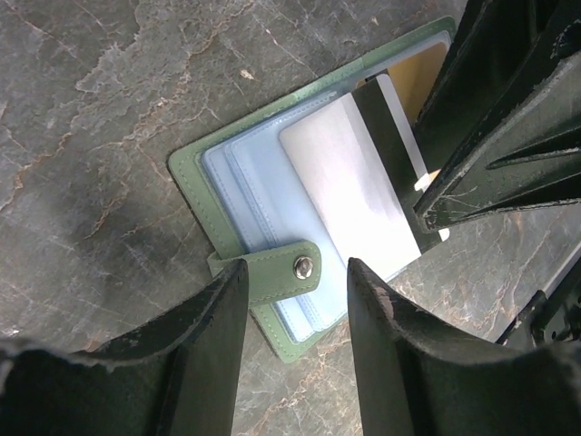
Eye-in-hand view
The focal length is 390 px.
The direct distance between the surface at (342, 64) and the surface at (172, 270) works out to 0.116 m.
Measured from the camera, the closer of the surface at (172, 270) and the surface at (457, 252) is the surface at (172, 270).
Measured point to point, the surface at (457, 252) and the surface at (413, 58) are 0.114 m apart.
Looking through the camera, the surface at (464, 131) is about 0.173 m away.
